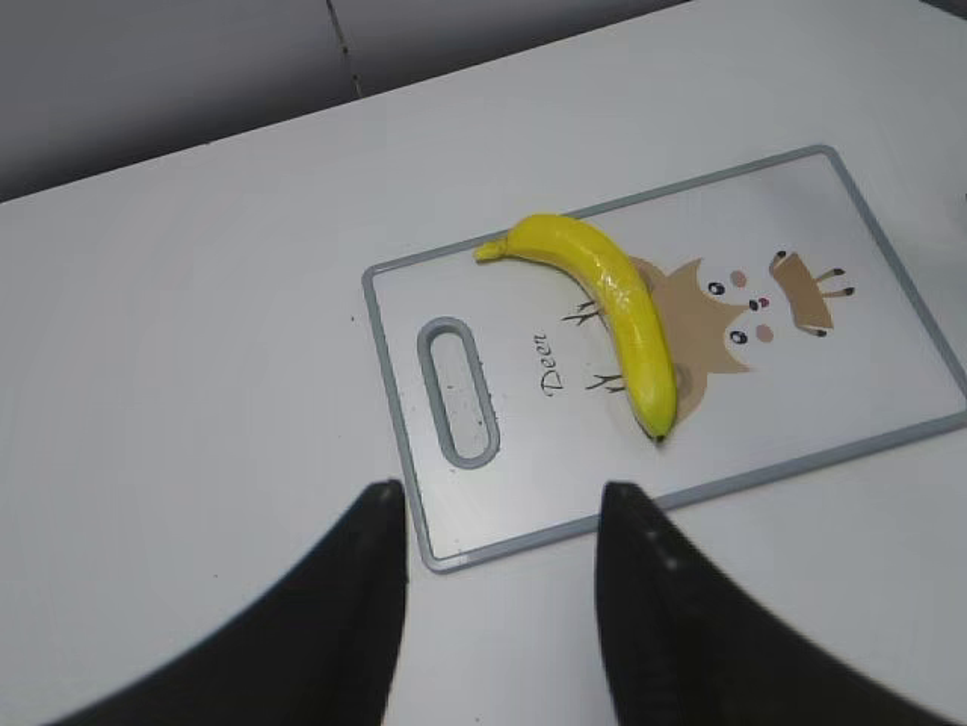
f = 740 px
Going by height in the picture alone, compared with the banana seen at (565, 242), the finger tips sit lower.
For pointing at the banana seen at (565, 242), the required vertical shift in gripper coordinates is down.
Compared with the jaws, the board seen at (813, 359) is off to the right.
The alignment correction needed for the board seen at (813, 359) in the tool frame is 20.7cm right and 10.8cm down.
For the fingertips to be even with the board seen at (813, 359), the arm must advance 35.0cm.
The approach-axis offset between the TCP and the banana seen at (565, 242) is 39.4cm.
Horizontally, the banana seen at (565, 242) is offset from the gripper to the right.
